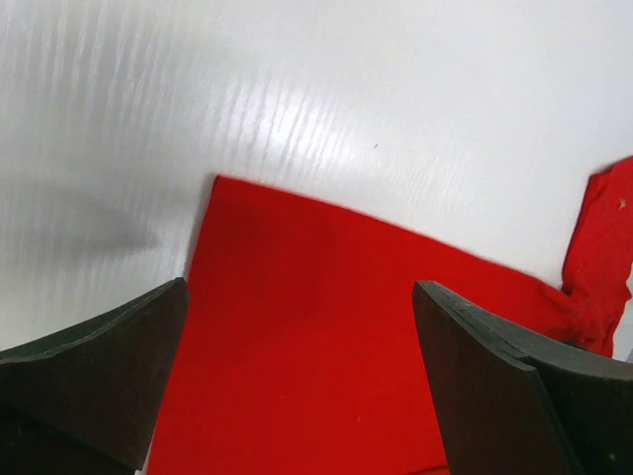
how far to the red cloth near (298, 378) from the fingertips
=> 10.9 centimeters
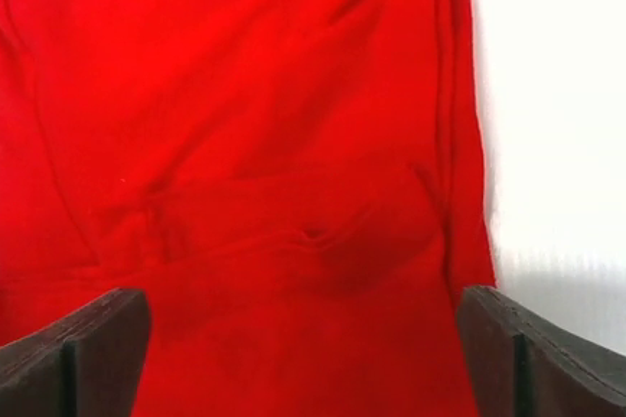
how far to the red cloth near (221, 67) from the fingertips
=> 12.1 centimeters
